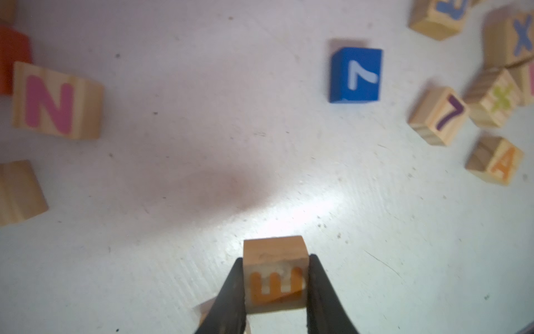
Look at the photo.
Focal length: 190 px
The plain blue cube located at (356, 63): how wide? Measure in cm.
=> I'd estimate 3.1 cm.
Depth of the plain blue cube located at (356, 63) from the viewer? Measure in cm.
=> 11.7 cm or so.
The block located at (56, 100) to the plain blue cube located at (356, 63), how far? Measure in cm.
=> Around 16.6 cm.
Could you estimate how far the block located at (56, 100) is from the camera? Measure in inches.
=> It's roughly 3.7 in from the lens.
